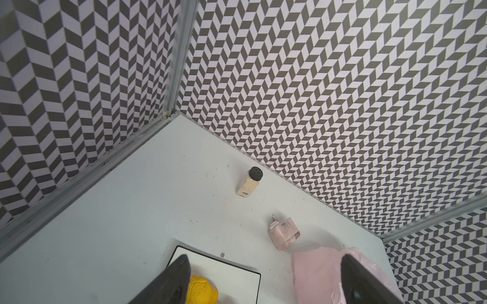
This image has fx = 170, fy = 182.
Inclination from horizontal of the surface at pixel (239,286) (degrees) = 7
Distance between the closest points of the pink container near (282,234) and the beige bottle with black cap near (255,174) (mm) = 98
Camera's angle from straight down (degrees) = 52
